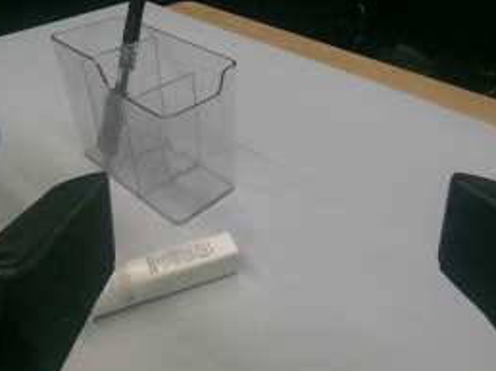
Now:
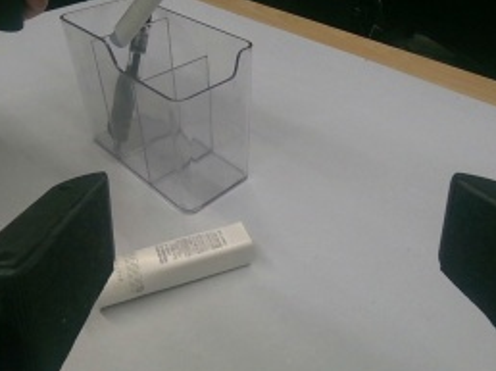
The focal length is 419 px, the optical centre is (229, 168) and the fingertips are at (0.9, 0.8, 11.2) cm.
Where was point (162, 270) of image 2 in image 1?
[152, 279]
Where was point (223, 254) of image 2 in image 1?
[211, 263]
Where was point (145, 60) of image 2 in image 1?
[133, 78]
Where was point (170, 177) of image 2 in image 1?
[159, 190]
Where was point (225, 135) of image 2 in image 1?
[212, 148]
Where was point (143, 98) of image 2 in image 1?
[132, 115]
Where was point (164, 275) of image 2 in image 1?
[154, 285]
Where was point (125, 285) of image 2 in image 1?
[117, 295]
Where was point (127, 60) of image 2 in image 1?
[116, 78]
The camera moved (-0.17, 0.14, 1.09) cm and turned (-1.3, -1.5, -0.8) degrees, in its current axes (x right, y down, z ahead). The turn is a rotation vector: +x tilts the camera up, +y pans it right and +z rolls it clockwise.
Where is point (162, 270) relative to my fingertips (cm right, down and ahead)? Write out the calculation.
Match in image 1: (152, 279)
Lens distortion: small
Corrected for the turn = (152, 279) rotated by (1.3, 1.5, 0.8) degrees = (162, 267)
Shift in y = 267 − 270 = -3 px, too small to triangulate
Estimated depth ≈ 21.8 cm
Right of the camera = (x − centre x) × depth ÷ focal length = (162 − 229) × 21.8 ÷ 419 = -3.5 cm
Down from the camera = (y − centre y) × depth ÷ focal length = (270 − 168) × 21.8 ÷ 419 = 5.3 cm
Offset = (right, down, depth) − fingertips = (-3.5, 5.3, 21.8) − (0.9, 0.8, 11.2) = (-4.4, 4.5, 10.6) cm
Would the fingertips close on that exact spot? no
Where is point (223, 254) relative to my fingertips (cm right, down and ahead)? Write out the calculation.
Match in image 1: (211, 263)
Lens distortion: small
Corrected for the turn = (211, 263) rotated by (1.3, 1.5, 0.8) degrees = (221, 253)
Shift in x = 221 − 223 = -2 px, too small to triangulate
Estimated depth ≈ 22.9 cm
Right of the camera = (x − centre x) × depth ÷ focal length = (223 − 229) × 22.9 ÷ 419 = -0.3 cm
Down from the camera = (y − centre y) × depth ÷ focal length = (254 − 168) × 22.9 ÷ 419 = 4.7 cm
Offset = (right, down, depth) − fingertips = (-0.3, 4.7, 22.9) − (0.9, 0.8, 11.2) = (-1.2, 3.9, 11.7) cm
Would the fingertips close on that exact spot? no
